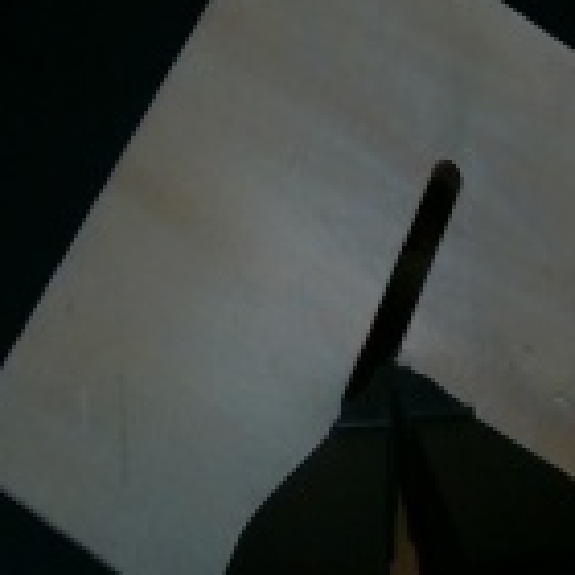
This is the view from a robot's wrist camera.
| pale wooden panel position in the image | [305, 236] |
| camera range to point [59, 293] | 6.1 in |
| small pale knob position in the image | small pale knob not visible |
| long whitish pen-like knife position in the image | not in frame |
